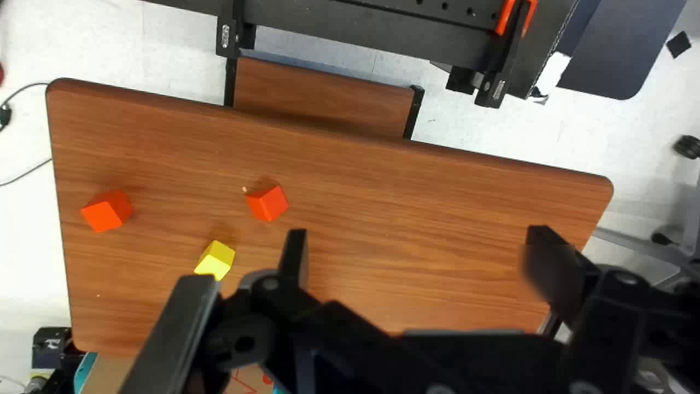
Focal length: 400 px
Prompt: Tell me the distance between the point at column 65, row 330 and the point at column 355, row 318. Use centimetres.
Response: 170.9

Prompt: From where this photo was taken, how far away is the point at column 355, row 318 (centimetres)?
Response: 9.2

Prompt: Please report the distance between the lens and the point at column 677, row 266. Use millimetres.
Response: 1290

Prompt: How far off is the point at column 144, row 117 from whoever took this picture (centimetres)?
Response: 38.0

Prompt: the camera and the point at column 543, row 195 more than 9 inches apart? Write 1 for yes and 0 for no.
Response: 1

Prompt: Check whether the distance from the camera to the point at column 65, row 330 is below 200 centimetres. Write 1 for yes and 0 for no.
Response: 1

